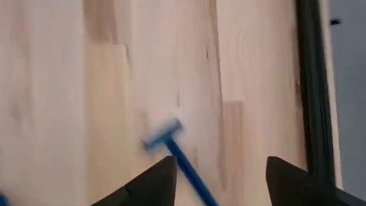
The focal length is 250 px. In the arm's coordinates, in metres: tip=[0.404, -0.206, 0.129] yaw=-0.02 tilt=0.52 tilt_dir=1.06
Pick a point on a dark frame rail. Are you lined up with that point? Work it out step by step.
Dark frame rail: at (313, 84)
Where the gripper would land: (172, 155)
Offset right in the image ~ 0.154 m
Offset up in the image ~ 0.077 m
Image right, in the arm's axes = (cos(yaw), sin(yaw)) = (cos(-0.02), sin(-0.02)) = (1.000, -0.020)
Image up, in the arm's axes = (-sin(yaw), cos(yaw)) = (0.020, 1.000)
Move = offset right * image right + offset up * image up = 0.154 * (1.000, -0.020) + 0.077 * (0.020, 1.000) = (0.156, 0.074) m
New position = tip + move = (0.404, -0.206) + (0.156, 0.074) = (0.560, -0.132) m
Length of the move = sqrt(0.156**2 + 0.074**2) = 0.173 m
Lined up (within 0.02 m)? 0.173 >= 0.02, so no
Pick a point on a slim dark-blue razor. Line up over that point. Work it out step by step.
Slim dark-blue razor: at (186, 172)
Where the gripper would land: (172, 155)
Offset right in the image ~ 0.014 m
Offset up in the image ~ -0.017 m
Image right, in the arm's axes = (cos(yaw), sin(yaw)) = (cos(-0.02), sin(-0.02)) = (1.000, -0.020)
Image up, in the arm's axes = (-sin(yaw), cos(yaw)) = (0.020, 1.000)
Move = offset right * image right + offset up * image up = 0.014 * (1.000, -0.020) + (-0.017) * (0.020, 1.000) = (0.014, -0.017) m
New position = tip + move = (0.404, -0.206) + (0.014, -0.017) = (0.418, -0.223) m
Length of the move = sqrt(0.014**2 + (-0.017)**2) = 0.022 m
Lined up before moving (within 0.02 m)? 0.022 >= 0.02, so no
